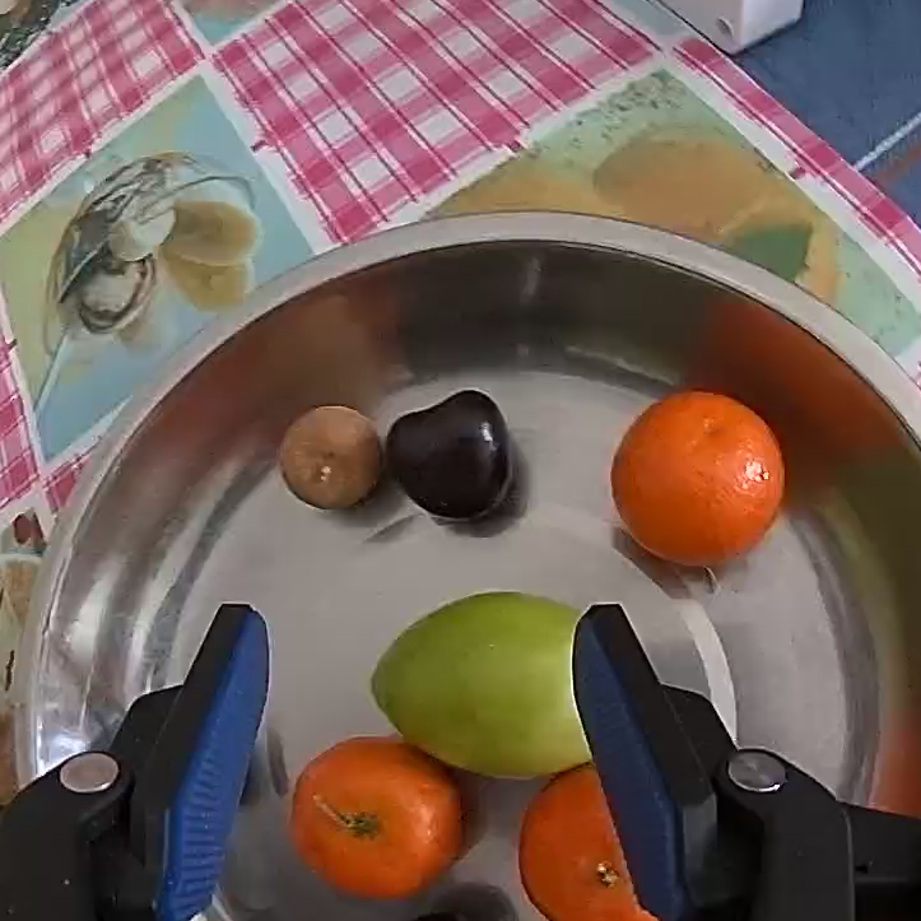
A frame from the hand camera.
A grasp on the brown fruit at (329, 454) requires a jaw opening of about 0.025 m.
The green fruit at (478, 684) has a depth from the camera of 0.144 m.
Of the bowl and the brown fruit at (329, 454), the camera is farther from the brown fruit.
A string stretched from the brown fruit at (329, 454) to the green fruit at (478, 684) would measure 0.068 m.
